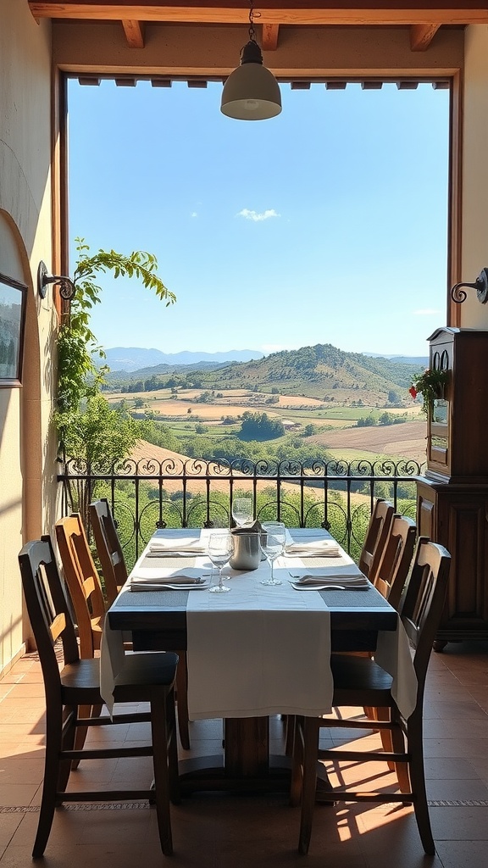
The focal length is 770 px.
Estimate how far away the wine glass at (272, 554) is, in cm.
282.0
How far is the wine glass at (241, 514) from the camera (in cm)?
349.4
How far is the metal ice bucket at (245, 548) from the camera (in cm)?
307.2
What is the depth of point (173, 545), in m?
3.465
